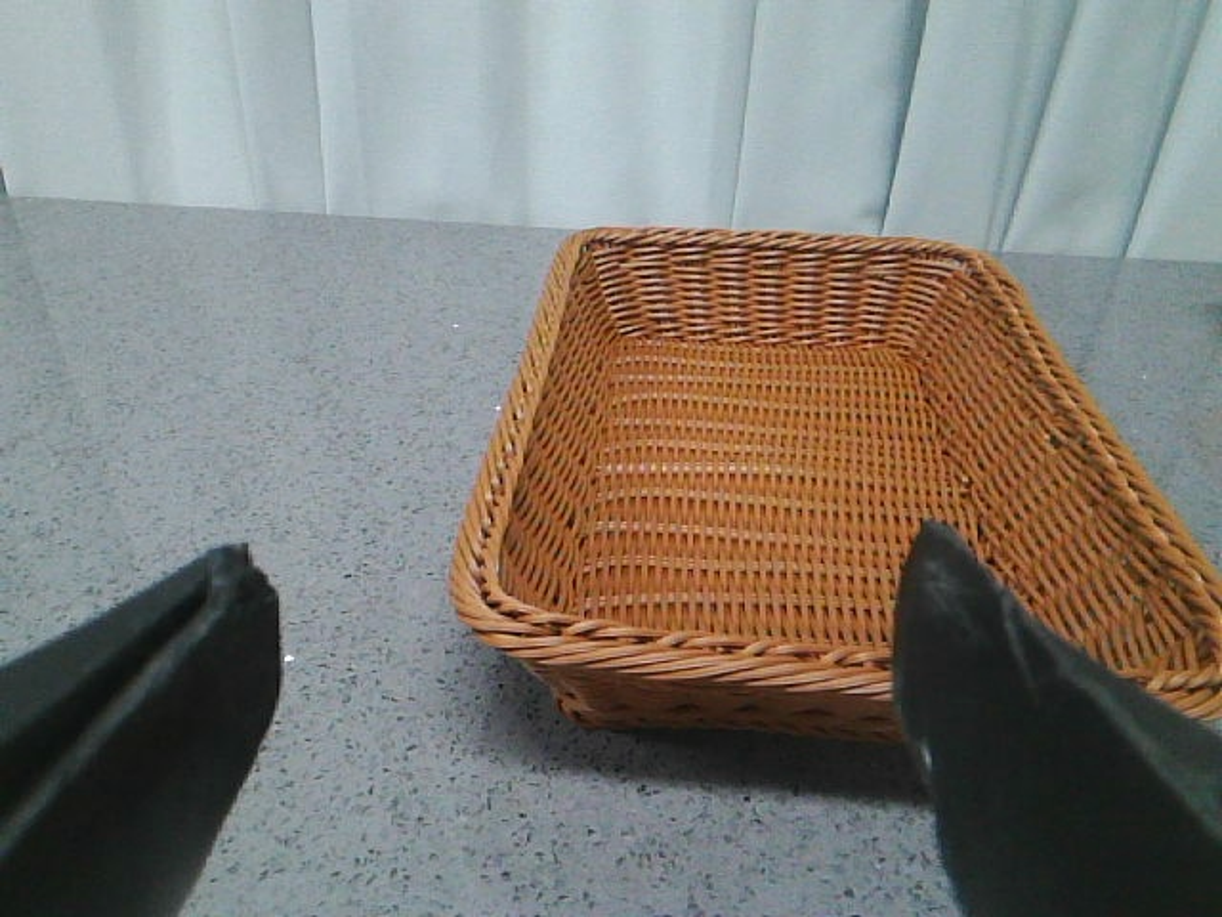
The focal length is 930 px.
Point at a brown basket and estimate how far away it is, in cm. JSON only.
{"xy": [802, 476], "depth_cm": 44.0}
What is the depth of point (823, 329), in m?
0.55
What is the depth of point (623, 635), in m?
0.27
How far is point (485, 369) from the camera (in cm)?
53.8
